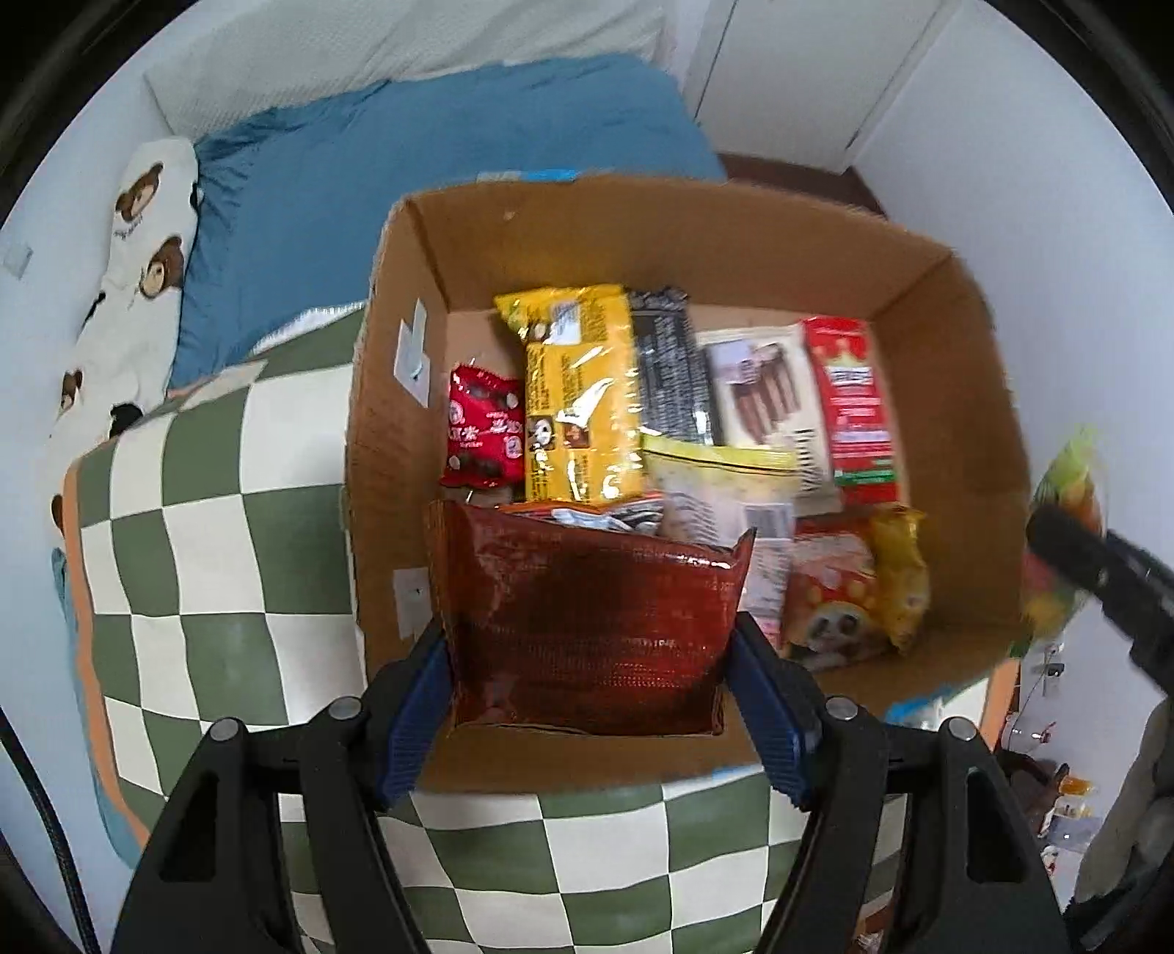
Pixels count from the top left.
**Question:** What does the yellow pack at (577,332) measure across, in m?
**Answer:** 0.06 m

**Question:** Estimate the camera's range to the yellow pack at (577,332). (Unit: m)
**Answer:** 0.22 m

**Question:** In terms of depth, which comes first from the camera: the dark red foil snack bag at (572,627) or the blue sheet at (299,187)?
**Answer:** the dark red foil snack bag

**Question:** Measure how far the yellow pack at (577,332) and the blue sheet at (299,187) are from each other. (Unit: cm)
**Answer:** 96 cm

